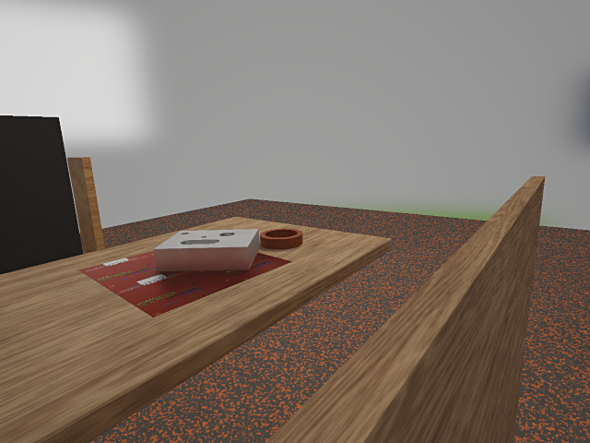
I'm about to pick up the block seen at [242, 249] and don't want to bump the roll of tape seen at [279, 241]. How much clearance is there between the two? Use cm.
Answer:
0.9
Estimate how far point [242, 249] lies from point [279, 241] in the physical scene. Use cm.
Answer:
13.7
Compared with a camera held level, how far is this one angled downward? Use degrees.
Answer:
13
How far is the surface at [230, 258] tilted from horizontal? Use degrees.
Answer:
90
